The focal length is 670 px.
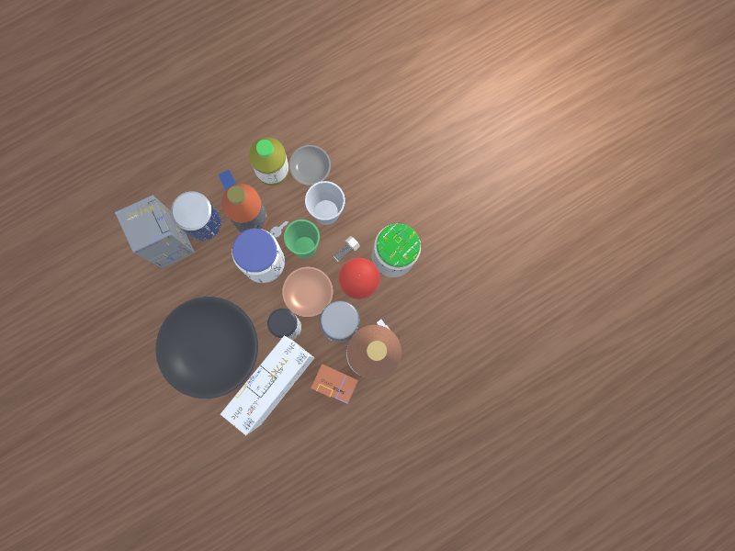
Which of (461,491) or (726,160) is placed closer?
(461,491)

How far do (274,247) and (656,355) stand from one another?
30.92 inches

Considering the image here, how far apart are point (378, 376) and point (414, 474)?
31.6 centimetres

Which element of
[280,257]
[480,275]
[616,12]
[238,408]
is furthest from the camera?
[616,12]

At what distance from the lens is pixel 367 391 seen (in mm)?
1311

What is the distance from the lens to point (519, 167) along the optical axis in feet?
4.54

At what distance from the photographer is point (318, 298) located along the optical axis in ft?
4.36

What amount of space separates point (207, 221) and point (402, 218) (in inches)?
15.24

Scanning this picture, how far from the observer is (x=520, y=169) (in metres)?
1.38

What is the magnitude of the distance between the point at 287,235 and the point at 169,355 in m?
0.32

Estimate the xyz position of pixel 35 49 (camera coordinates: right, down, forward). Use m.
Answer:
(-0.681, -0.464, 1.379)

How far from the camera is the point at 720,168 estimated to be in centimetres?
140.1

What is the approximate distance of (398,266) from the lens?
3.996 feet

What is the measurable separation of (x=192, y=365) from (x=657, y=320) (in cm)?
92.6

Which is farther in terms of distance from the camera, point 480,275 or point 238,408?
point 480,275

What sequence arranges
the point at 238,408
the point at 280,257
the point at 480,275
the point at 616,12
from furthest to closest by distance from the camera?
1. the point at 616,12
2. the point at 480,275
3. the point at 280,257
4. the point at 238,408

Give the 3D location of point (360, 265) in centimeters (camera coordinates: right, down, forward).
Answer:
(-1.3, -1.8, 127.3)

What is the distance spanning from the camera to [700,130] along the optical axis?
1410 mm

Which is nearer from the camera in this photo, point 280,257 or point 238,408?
point 238,408

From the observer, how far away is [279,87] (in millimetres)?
1388

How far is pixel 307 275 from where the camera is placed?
4.357 ft

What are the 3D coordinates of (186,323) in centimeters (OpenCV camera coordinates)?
(-35.0, 9.3, 129.9)

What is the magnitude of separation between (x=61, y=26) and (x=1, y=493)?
0.93 m
